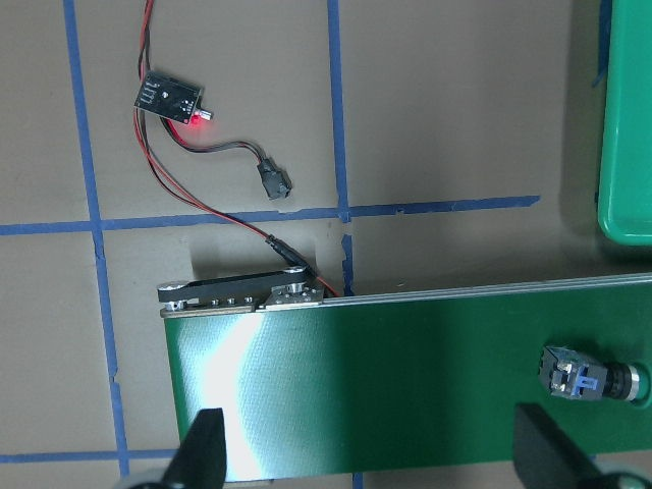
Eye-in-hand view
Let me know the depth of the surface at (x=144, y=274).
A: 740 millimetres
B: 1191 millimetres
C: 460 millimetres
C

Find the distance between the surface at (x=144, y=274) and the surface at (x=66, y=39).
A: 227 millimetres
B: 506 millimetres
C: 153 millimetres
D: 339 millimetres
A

Which one is less deep in the scene, the surface at (x=325, y=419) or the surface at (x=124, y=320)?
A: the surface at (x=124, y=320)
B: the surface at (x=325, y=419)
B

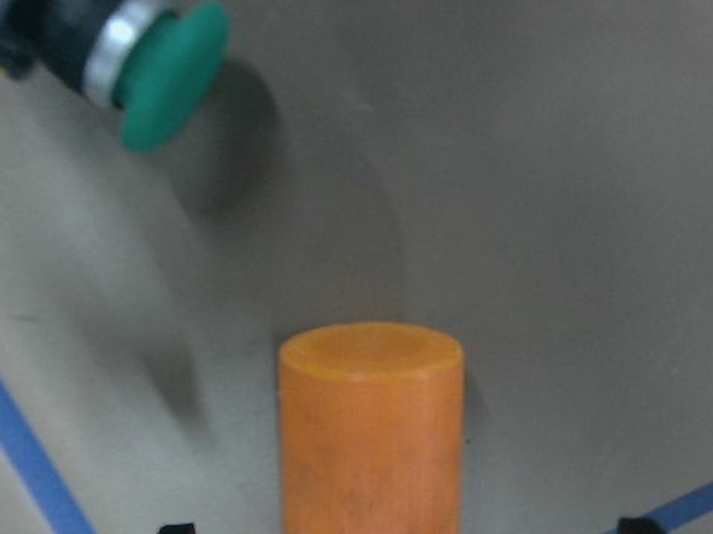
Let me know the depth of the surface at (x=275, y=325).
A: 385 millimetres
B: 189 millimetres
B

Find the distance between the surface at (x=399, y=384) and the surface at (x=337, y=182).
A: 87 millimetres
B: 61 millimetres
C: 124 millimetres
D: 177 millimetres
B

Which one is less deep in the scene, the surface at (x=589, y=331) or the surface at (x=399, y=384)?
A: the surface at (x=399, y=384)
B: the surface at (x=589, y=331)
A

